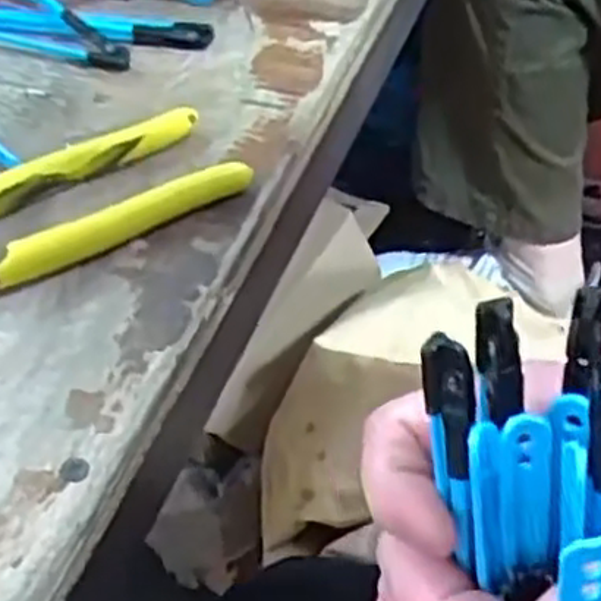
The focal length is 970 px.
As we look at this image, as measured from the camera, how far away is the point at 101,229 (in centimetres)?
33.6

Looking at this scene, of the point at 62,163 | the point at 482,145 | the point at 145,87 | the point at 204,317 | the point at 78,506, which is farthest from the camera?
the point at 482,145

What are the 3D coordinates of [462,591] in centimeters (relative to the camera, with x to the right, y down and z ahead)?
(3.7, 6.6, 21.7)

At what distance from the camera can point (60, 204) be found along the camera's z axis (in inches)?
14.49

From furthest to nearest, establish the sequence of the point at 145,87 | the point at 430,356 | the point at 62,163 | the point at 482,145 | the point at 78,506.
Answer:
1. the point at 482,145
2. the point at 145,87
3. the point at 62,163
4. the point at 78,506
5. the point at 430,356

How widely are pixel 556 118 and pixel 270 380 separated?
34.0 centimetres

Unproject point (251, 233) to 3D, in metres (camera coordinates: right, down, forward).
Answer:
(-0.018, -0.023, 0.348)

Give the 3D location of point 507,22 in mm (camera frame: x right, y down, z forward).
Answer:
(154, -205, 748)

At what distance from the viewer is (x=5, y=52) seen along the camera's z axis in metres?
0.43

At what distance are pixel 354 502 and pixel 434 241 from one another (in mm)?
502

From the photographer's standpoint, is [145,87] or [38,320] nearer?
[38,320]

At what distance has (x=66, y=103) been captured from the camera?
40.9cm

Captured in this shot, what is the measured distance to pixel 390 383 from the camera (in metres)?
0.69

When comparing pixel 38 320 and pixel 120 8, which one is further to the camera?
pixel 120 8

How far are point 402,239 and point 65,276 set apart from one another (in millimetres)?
791

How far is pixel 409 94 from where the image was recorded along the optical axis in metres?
0.91

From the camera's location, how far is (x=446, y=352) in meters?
0.20

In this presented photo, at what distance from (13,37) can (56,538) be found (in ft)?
0.85

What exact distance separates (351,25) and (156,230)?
0.15 m

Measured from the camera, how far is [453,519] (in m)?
0.21

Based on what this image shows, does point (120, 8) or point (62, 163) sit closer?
point (62, 163)

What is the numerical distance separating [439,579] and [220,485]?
0.71 metres

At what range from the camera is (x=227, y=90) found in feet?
1.34
